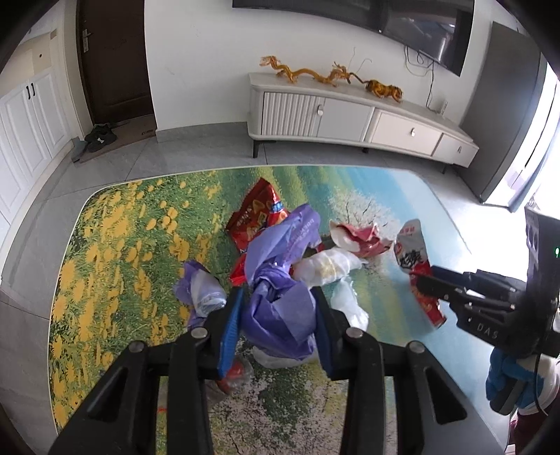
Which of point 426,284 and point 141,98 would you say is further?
point 141,98

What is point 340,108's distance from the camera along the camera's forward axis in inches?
35.25

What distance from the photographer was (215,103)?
1052 mm

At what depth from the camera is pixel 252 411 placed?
0.12 m

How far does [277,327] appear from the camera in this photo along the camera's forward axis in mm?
101

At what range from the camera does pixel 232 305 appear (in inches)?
3.91

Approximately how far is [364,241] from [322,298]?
0.371 ft

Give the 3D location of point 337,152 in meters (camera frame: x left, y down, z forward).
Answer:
(-0.374, -0.512, 1.221)

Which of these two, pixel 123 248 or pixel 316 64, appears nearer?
pixel 123 248

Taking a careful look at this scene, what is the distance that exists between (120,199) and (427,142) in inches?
62.66

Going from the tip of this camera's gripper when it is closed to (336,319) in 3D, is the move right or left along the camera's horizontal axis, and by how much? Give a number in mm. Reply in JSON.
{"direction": "right", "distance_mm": 26}

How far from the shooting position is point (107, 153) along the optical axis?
1115 millimetres

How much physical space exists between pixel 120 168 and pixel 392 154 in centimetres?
183.3

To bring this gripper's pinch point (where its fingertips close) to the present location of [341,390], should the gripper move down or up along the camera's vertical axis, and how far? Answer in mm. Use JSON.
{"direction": "down", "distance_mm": 92}

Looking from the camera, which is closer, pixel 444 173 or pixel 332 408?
pixel 332 408

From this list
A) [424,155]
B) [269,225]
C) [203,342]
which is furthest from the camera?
[424,155]

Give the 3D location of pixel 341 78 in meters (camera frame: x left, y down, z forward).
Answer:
(-0.353, -0.864, 0.911)

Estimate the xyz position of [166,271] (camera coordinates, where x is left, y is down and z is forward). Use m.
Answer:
(0.108, 0.035, 0.188)

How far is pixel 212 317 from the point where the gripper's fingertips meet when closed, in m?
0.05

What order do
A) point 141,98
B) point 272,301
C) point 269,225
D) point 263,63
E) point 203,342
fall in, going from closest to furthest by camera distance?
point 203,342, point 272,301, point 269,225, point 263,63, point 141,98

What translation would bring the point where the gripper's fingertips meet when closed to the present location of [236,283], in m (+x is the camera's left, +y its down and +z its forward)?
(0.030, 0.000, 0.024)

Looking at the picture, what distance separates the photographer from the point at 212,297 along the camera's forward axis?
0.15 meters

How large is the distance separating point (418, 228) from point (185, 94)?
1.31 meters

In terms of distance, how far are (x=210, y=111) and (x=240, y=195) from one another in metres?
1.14

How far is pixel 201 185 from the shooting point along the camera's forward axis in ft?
0.85

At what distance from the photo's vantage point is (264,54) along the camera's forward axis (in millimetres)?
843

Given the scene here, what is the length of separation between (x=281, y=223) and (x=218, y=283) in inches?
3.11
